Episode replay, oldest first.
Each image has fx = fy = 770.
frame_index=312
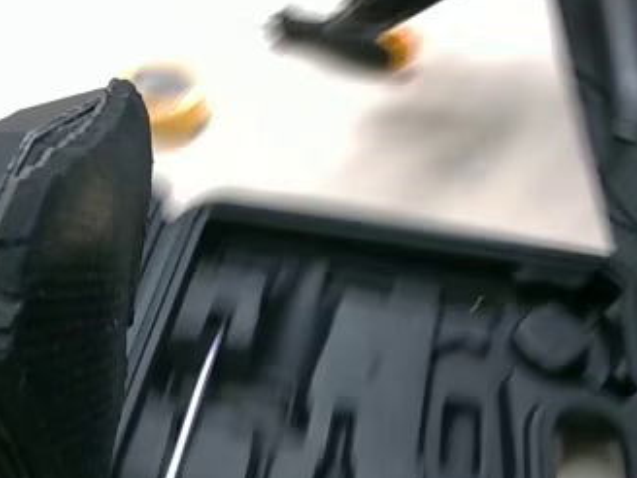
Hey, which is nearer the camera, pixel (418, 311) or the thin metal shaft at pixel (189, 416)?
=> the thin metal shaft at pixel (189, 416)
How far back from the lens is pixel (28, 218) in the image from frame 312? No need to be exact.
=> ~6 cm
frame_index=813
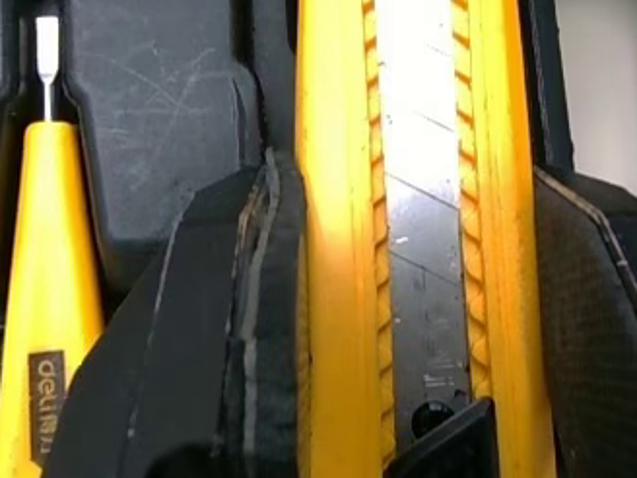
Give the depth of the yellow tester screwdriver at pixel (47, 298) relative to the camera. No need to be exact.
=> ~11 cm
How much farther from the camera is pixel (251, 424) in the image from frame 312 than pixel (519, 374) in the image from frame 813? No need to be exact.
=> 19 cm
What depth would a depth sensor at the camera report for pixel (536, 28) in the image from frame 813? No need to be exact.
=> ~11 cm
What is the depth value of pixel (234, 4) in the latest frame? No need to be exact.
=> ~11 cm
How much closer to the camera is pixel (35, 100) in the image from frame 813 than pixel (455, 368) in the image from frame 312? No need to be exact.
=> 19 cm
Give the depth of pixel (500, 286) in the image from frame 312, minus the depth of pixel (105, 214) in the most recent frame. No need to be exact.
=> 23 cm
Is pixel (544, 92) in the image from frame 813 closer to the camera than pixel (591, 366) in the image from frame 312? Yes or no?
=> yes
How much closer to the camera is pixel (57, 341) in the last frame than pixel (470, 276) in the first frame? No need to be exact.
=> 23 cm
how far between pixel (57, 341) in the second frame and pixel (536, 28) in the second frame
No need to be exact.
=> ~8 cm
